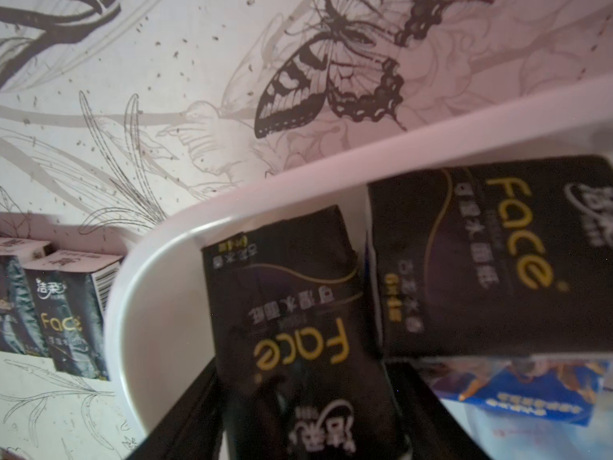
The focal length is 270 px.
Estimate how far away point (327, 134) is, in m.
0.110
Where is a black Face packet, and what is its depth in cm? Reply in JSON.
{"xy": [306, 391], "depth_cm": 6.7}
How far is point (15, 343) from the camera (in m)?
0.157
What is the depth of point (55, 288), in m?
0.135
